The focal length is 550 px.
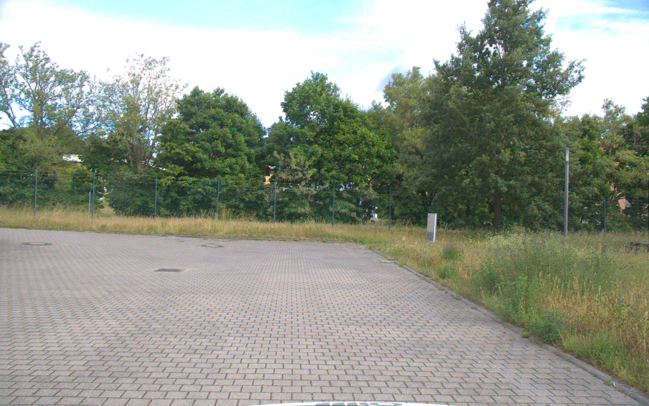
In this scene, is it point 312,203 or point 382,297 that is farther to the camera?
point 312,203

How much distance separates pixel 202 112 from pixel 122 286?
109 feet

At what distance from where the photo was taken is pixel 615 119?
4149cm

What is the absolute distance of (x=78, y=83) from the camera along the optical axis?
41.9m

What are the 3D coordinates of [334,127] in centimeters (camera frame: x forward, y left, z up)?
(4135, -33, 520)

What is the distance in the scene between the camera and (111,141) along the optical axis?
3857 cm

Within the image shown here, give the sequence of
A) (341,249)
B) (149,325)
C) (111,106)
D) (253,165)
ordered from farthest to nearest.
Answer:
(253,165) → (111,106) → (341,249) → (149,325)

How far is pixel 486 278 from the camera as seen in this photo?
8897 millimetres

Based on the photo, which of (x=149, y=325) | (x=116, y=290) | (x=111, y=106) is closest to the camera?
(x=149, y=325)

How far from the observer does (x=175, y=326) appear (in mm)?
6633

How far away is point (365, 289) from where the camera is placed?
10240 millimetres

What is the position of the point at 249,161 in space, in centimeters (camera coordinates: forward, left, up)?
(4236, 622, 281)

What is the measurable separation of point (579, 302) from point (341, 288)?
15.3 ft

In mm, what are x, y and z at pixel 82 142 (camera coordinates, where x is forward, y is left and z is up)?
(40619, 18430, 4058)

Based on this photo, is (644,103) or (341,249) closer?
(341,249)

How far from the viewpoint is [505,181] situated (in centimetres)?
2404

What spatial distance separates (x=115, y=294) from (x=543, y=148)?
815 inches

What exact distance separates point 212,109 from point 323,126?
8.63 meters

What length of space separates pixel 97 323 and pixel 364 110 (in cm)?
3944

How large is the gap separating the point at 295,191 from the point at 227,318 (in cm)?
3337

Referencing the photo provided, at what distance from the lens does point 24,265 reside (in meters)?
12.2

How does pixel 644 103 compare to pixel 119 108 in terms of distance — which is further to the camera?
pixel 644 103

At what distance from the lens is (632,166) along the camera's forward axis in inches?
1656
